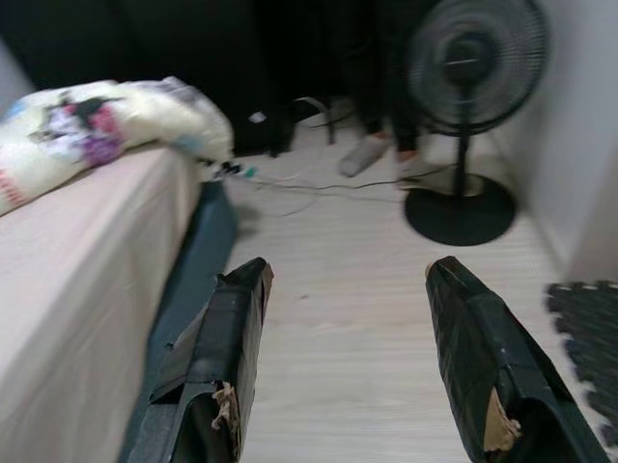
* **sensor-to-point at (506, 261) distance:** 1.022 m
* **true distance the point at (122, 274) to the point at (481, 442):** 0.740 m
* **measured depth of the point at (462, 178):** 1.143 m
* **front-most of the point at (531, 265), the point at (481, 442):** the point at (481, 442)
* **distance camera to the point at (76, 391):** 0.576 m
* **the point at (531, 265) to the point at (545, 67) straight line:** 0.475 m
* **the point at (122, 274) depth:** 0.709 m
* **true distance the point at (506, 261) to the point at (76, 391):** 0.978 m
